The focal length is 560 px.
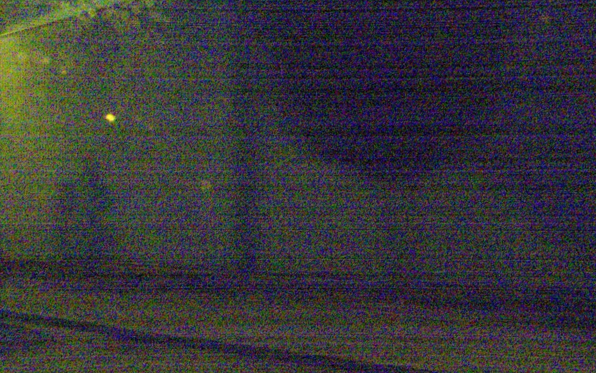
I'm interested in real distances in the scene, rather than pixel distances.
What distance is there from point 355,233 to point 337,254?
1.62 ft

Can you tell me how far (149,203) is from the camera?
12544 millimetres

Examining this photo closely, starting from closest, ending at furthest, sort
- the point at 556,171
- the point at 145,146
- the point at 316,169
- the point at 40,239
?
1. the point at 556,171
2. the point at 316,169
3. the point at 145,146
4. the point at 40,239

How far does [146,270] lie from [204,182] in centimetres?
215

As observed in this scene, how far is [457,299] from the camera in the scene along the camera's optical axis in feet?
27.1

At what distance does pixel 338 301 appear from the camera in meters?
8.49

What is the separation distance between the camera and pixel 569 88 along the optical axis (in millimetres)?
8373

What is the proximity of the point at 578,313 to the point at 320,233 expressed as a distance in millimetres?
4622

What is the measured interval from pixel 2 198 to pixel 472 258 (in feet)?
41.3

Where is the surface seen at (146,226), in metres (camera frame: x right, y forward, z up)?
(-3.41, 12.58, -0.86)

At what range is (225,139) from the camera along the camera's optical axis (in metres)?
11.5

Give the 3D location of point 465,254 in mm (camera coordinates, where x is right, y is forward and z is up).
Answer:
(2678, 9082, -1057)

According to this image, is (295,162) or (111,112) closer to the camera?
(295,162)

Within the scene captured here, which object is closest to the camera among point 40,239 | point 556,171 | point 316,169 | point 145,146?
point 556,171

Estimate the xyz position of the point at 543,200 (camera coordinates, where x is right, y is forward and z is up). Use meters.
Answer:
(3.68, 8.51, -0.21)

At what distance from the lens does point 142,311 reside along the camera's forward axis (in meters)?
8.03

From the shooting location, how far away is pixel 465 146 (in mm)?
8683

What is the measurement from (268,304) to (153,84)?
6.25 metres

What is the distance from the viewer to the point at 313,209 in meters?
10.5

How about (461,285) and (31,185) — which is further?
(31,185)

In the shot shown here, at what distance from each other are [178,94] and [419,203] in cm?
575

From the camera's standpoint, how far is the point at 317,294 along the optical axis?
8977 millimetres

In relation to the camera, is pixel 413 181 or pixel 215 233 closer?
pixel 413 181
